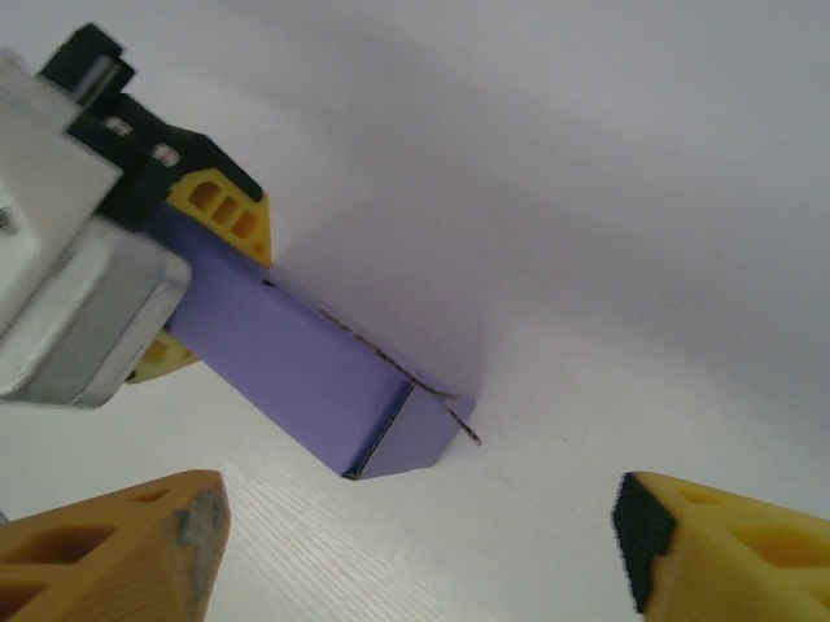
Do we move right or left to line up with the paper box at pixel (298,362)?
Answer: left
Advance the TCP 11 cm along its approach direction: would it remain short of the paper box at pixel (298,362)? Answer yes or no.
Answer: No.
